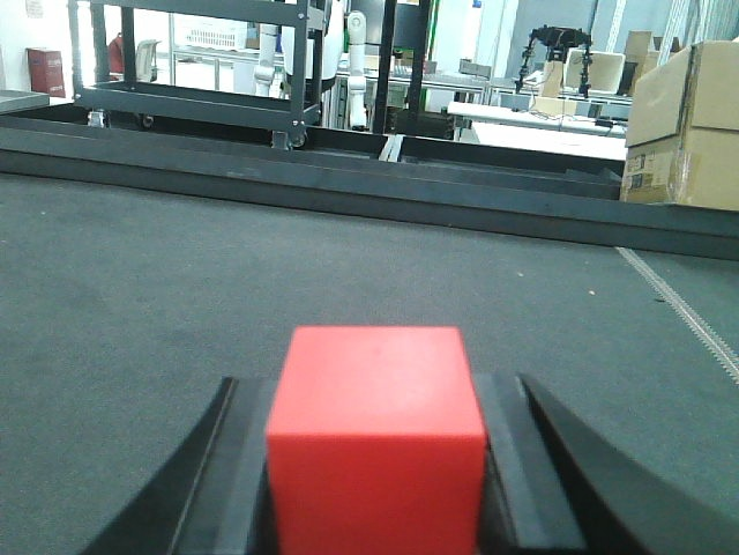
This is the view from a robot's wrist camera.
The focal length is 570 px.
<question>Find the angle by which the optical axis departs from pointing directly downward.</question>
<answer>66°</answer>
